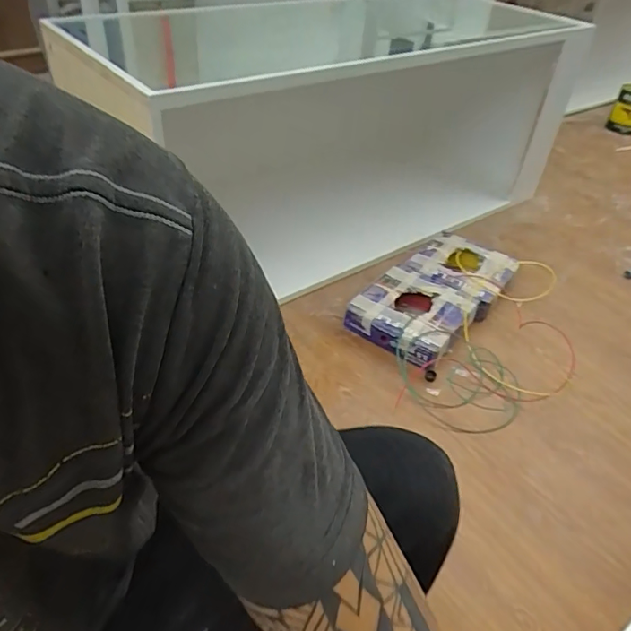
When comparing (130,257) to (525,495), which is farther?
(525,495)

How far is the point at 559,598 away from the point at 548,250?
1.02 metres

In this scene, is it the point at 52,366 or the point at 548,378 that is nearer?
the point at 52,366

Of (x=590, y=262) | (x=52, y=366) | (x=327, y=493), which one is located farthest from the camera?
(x=590, y=262)

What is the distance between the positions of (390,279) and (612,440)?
64.4 cm

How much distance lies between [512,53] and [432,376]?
2.793 ft

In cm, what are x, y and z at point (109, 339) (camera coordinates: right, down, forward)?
(-7.3, 0.8, 18.7)

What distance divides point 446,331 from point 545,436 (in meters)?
0.32

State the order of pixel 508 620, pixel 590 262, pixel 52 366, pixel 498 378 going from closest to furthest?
1. pixel 52 366
2. pixel 508 620
3. pixel 498 378
4. pixel 590 262

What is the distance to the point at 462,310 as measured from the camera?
1339 mm

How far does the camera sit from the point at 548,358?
1.33 metres

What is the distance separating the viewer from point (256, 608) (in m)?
0.27

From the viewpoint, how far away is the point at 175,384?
0.681 ft

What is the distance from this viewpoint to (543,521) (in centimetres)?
101.1

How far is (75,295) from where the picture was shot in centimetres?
18.1

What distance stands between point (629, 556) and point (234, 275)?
3.439ft

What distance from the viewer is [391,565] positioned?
0.28m

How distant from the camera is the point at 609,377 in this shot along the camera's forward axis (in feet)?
4.24

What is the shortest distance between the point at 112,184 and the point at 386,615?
0.25 metres

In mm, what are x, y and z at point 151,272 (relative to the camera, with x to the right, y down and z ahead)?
(-61, -16, 195)

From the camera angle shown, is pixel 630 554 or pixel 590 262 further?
pixel 590 262

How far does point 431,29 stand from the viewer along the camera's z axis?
2094 mm

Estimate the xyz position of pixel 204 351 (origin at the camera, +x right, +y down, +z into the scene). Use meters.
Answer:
(-0.045, 0.015, 0.212)
